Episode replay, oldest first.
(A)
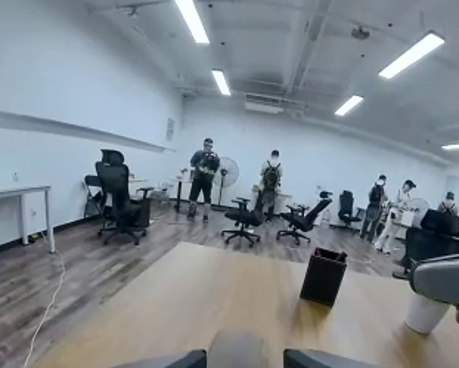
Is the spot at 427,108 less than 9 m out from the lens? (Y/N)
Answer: Y
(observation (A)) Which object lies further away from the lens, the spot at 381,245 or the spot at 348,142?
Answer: the spot at 348,142
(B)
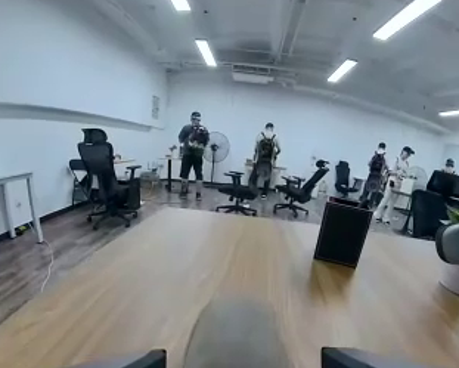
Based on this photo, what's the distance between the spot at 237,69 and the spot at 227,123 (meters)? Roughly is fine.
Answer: 1.3 m
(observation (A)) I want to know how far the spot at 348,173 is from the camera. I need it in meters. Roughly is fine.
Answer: 5.8 m
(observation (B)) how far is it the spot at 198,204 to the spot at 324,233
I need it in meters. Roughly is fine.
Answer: 3.7 m
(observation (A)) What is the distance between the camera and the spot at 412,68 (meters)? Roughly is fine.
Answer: 3.3 m
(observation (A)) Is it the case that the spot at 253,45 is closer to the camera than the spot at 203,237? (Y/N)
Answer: N
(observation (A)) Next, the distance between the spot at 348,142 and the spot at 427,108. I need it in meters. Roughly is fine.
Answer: 2.2 m
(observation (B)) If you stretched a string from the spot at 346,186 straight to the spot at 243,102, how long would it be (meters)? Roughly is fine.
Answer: 3.6 m
